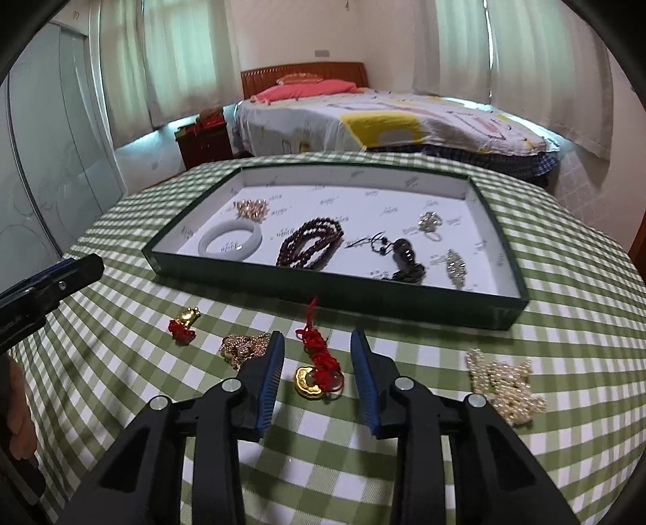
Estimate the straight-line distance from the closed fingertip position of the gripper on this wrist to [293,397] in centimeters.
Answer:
3.6

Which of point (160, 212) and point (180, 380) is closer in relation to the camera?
point (180, 380)

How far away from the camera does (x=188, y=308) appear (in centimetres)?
18.3

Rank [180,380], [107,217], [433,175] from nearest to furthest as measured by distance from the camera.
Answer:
[180,380], [433,175], [107,217]

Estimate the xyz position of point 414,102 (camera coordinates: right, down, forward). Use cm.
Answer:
(47.4, -83.6, 89.3)

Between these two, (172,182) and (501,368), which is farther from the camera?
(172,182)

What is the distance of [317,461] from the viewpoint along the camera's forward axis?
10.2 centimetres

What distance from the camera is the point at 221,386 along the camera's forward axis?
0.247ft

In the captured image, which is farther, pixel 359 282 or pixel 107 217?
pixel 107 217

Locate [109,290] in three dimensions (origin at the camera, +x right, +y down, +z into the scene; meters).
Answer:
(-0.248, 0.016, 0.221)

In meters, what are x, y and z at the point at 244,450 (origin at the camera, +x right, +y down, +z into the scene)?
(-0.040, 0.096, 0.108)

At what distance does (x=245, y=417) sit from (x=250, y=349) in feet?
0.275

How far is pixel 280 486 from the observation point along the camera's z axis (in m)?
0.093

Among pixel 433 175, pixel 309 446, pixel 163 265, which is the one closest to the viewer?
pixel 309 446

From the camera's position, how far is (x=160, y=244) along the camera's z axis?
0.227m

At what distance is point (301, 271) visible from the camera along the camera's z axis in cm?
15.3

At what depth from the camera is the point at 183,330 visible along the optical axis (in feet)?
0.530

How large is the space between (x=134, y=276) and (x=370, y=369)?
27.6 centimetres

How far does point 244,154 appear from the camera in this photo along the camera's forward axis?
2.169m

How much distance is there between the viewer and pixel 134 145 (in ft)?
5.523

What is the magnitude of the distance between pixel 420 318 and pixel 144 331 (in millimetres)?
222

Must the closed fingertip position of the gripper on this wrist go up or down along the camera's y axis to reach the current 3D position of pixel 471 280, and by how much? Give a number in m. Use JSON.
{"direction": "up", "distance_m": 0.034}

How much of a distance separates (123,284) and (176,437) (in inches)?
9.85

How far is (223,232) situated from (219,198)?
0.080m

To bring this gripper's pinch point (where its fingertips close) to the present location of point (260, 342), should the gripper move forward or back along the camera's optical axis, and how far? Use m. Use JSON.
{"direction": "forward", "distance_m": 0.028}

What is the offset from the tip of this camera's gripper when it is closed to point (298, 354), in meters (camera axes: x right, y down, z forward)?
(-0.012, 0.012, 0.023)

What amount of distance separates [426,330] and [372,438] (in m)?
0.080
